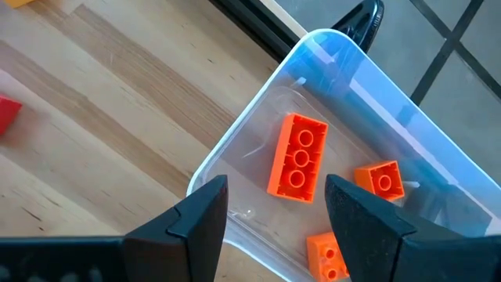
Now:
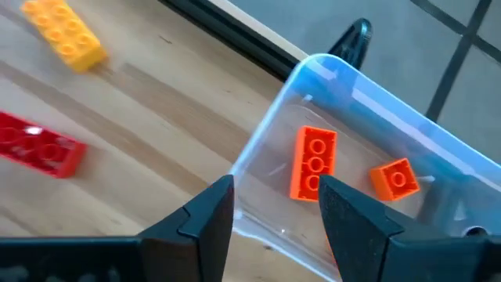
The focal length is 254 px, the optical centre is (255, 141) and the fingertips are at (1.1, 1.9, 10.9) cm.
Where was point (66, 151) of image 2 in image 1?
out of view
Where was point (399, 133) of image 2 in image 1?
[392, 132]
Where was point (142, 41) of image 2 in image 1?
out of view
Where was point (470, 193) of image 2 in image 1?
[451, 204]
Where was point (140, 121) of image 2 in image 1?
[95, 81]
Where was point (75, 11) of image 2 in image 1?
out of view
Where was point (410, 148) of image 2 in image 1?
[401, 150]
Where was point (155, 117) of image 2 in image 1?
[114, 79]
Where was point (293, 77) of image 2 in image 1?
[290, 55]
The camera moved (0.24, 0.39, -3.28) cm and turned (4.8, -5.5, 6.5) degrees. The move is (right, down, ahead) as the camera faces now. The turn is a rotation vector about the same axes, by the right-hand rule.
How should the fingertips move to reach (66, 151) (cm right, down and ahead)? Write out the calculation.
In image 1: out of view, so can't triangulate
Depth by eye ~ 20.0 cm
Right of the camera ~ -15.1 cm
Down from the camera ~ 0.8 cm
Offset = (right, down, depth) - fingertips = (-15.1, 0.8, 20.0) - (1.1, 1.9, 10.9) = (-16.2, -1.1, 9.1) cm
Would the fingertips close on that exact spot? no
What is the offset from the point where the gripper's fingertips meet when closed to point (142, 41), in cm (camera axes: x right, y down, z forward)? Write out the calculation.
In image 1: out of view, so can't triangulate
Depth by eye ~ 24.7 cm
Right of the camera ~ -11.0 cm
Down from the camera ~ -9.9 cm
Offset = (right, down, depth) - fingertips = (-11.0, -9.9, 24.7) - (1.1, 1.9, 10.9) = (-12.1, -11.8, 13.8) cm
Would the fingertips close on that exact spot? no
